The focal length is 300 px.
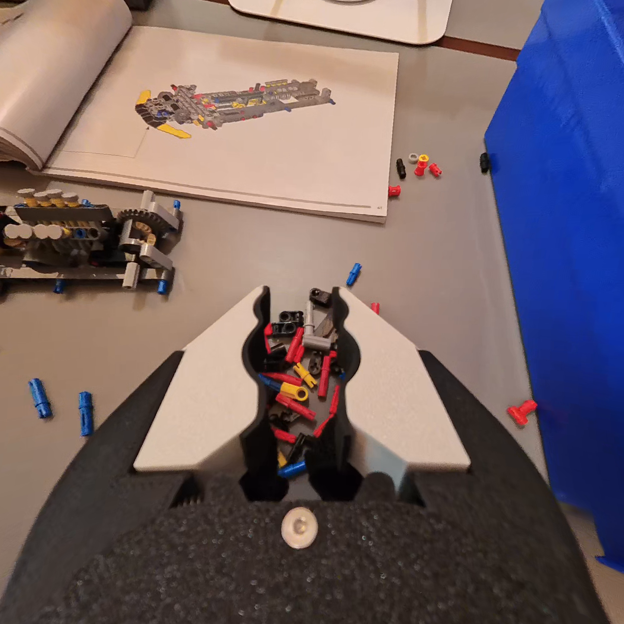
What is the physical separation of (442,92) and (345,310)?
0.895 feet

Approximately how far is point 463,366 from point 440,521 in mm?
149

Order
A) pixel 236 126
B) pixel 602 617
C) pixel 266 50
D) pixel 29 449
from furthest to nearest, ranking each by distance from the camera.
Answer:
pixel 266 50 → pixel 236 126 → pixel 29 449 → pixel 602 617

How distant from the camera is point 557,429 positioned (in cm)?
15.4

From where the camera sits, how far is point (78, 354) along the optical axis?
0.177m

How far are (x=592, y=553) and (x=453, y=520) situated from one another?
6.54 inches

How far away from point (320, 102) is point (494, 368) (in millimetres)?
251

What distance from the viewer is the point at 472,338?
188 mm

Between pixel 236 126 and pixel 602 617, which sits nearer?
pixel 602 617

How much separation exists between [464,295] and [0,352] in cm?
29.0

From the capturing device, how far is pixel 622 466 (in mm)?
118

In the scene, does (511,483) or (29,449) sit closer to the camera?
(511,483)

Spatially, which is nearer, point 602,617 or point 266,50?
point 602,617

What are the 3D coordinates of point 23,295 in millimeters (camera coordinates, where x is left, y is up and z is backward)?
(186, 11, -190)

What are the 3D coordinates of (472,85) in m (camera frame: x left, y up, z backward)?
(-0.145, 0.204, -0.281)

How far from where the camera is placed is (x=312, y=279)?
20.1cm

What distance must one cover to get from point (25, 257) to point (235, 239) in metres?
0.128

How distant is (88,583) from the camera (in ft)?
0.137

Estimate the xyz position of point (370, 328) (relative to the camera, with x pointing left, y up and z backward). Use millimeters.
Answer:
(-20, -6, -104)

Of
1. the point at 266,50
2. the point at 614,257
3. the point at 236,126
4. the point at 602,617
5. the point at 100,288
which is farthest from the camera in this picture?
the point at 266,50

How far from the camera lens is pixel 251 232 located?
0.705ft

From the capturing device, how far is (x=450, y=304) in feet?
0.646

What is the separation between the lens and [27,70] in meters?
0.220
